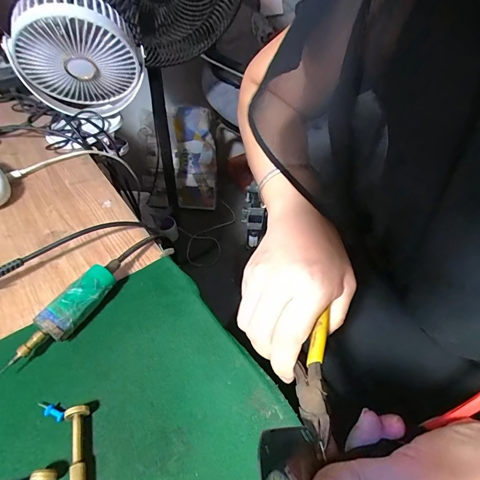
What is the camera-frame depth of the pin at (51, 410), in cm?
23.2
